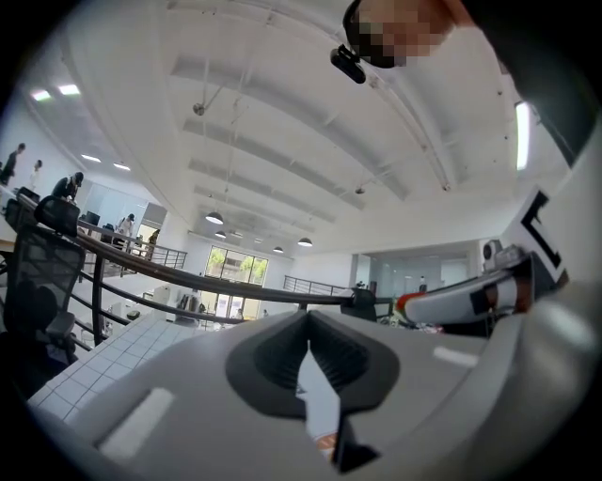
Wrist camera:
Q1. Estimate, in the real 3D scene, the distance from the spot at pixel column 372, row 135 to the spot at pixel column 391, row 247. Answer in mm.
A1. 2981

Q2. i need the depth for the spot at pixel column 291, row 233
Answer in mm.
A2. 6864

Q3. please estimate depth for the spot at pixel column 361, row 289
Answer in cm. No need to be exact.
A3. 112

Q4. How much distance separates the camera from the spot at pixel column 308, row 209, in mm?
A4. 5238

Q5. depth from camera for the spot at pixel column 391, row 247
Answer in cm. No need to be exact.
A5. 372

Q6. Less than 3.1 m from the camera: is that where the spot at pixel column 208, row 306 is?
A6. No

